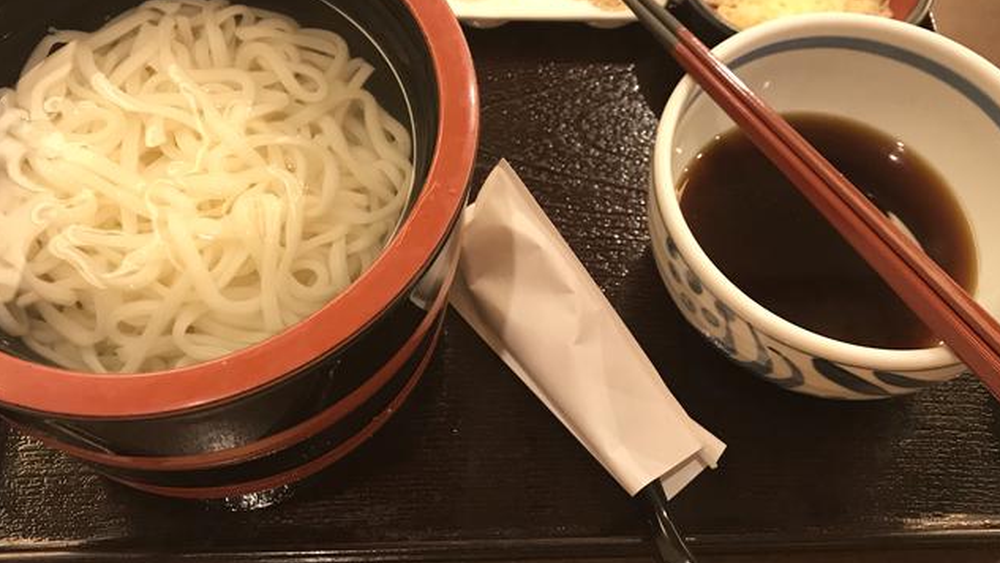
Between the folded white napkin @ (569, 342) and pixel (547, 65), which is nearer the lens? the folded white napkin @ (569, 342)
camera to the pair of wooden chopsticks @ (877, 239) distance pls about 38.3 cm
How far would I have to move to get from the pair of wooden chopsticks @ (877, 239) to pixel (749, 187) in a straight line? about 6.0 cm
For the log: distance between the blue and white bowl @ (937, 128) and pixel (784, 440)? about 11.7 cm
